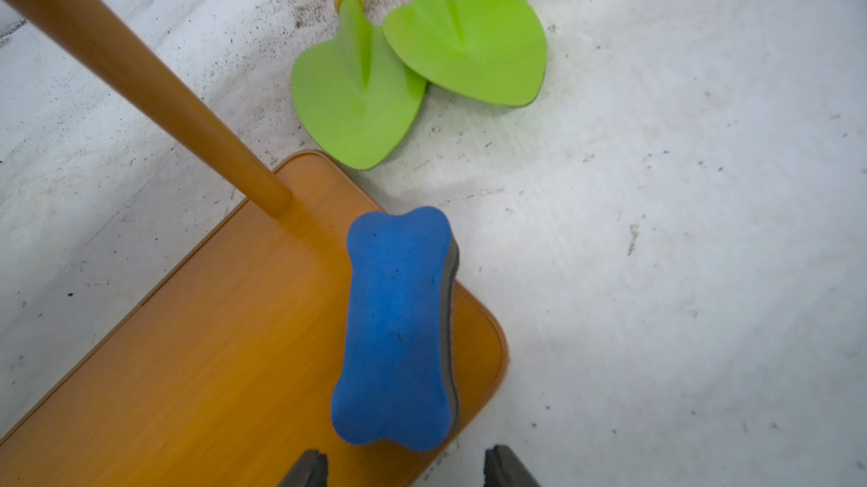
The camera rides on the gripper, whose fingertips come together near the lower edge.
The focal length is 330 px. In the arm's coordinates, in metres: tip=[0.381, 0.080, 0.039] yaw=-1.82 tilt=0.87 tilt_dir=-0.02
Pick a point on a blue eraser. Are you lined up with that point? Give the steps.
Blue eraser: pixel (393, 399)
Going straight down, the gripper lands at: (417, 459)
Gap right in the image ≈ -0.001 m
Gap up in the image ≈ 0.016 m
Image right, in the arm's axes = (cos(yaw), sin(yaw)) = (cos(-1.82), sin(-1.82)) = (-0.247, -0.969)
Image up, in the arm's axes = (-sin(yaw), cos(yaw)) = (0.969, -0.247)
Move = gap right · image right + gap up · image up = -0.001 · (-0.247, -0.969) + 0.016 · (0.969, -0.247) = (0.016, -0.003) m
New position = tip + move = (0.381, 0.080) + (0.016, -0.003) = (0.397, 0.077) m
Distance to move = √(0.016² + (-0.003)²) = 0.016 m
Lined up (within 0.02 m)? 0.016 < 0.02, so yes
